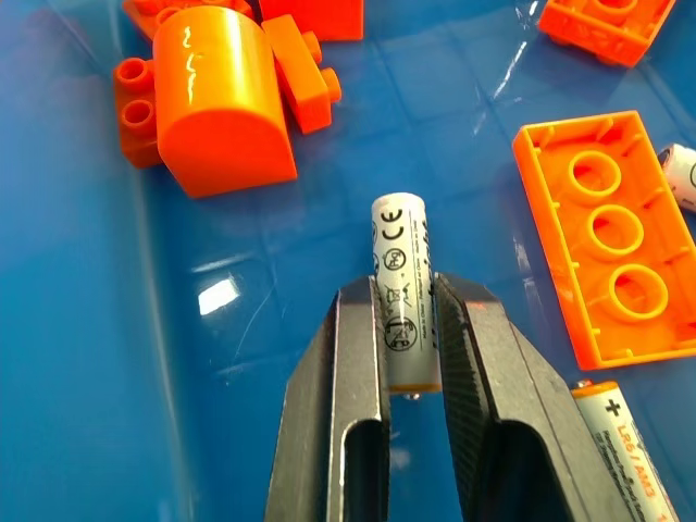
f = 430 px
- Distance, the battery at (404, 272) to the spot at (139, 457), in centimetres?
- Around 7.2 cm.
